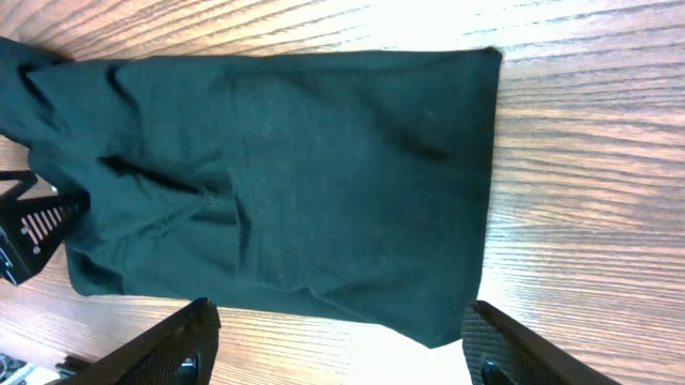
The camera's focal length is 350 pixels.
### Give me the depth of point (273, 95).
230 millimetres

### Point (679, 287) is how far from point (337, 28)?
255 millimetres

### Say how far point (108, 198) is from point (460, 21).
312 millimetres

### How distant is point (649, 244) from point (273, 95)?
244 millimetres

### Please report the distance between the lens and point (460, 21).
191 millimetres

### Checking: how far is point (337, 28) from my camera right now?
215 millimetres

